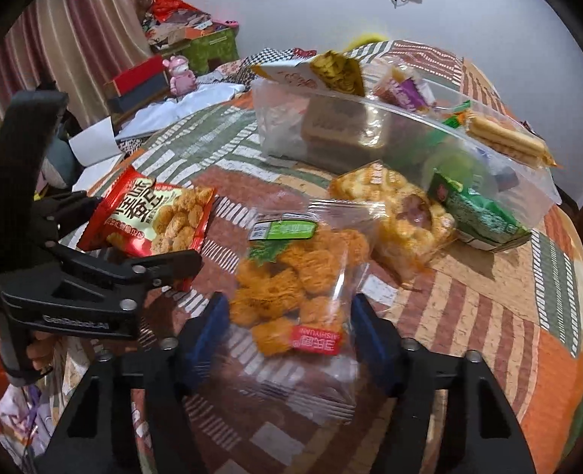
In camera coordinates, pixel column 258, row 365 has a depth of 10.1 cm.
The estimated distance from pixel column 279, row 202 to pixel column 258, row 365 is 11.0 cm.
Between pixel column 217, row 51 and pixel column 329, row 397, the one more in the foreground is pixel column 329, row 397.
Judging by eye, pixel column 396, row 300 is 11.6 cm from the camera.
The depth of pixel column 279, row 202 is 16.7 cm.
